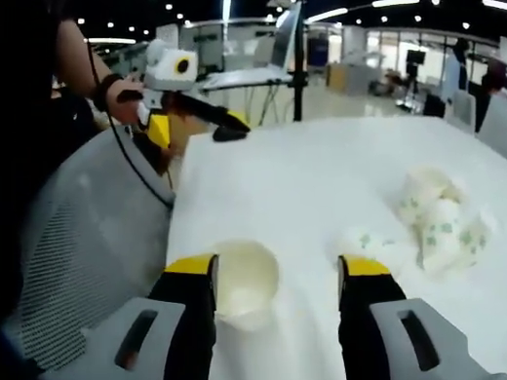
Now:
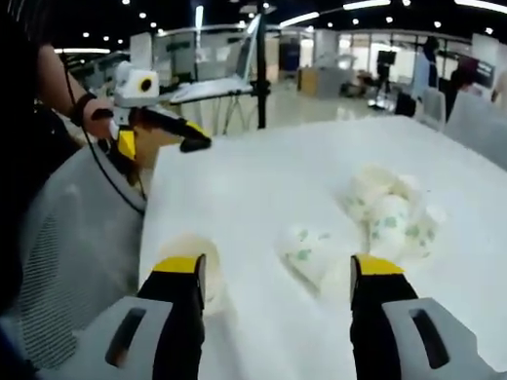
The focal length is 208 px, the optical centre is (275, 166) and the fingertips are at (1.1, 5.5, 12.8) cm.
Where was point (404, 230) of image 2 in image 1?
[458, 236]
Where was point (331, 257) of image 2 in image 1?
[397, 265]
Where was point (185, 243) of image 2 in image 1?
[233, 244]
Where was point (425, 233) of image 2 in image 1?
[477, 240]
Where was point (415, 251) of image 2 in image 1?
[466, 259]
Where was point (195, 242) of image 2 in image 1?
[242, 243]
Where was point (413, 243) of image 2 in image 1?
[465, 250]
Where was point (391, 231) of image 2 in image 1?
[447, 237]
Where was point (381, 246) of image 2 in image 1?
[437, 252]
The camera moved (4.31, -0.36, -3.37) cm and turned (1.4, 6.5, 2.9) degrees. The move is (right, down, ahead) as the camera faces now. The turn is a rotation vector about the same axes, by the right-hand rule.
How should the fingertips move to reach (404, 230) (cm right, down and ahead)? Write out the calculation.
Same point in image 1: (458, 236)
Lens distortion: too large to triangulate
Depth by eye ~ 23.2 cm
Right of the camera ~ 17.4 cm
Down from the camera ~ 8.7 cm
From the fingertips = (right, down, depth) - fingertips = (17.4, 8.7, 23.2) - (1.1, 5.5, 12.8) = (16.3, 3.2, 10.4) cm
Between the fingers? no
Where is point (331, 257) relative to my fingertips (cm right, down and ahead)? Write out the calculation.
Same point in image 1: (397, 265)
Lens distortion: too large to triangulate
Depth by eye ~ 19.9 cm
Right of the camera ~ 6.0 cm
Down from the camera ~ 9.7 cm
From the fingertips = (right, down, depth) - fingertips = (6.0, 9.7, 19.9) - (1.1, 5.5, 12.8) = (4.9, 4.2, 7.1) cm
Between the fingers? no
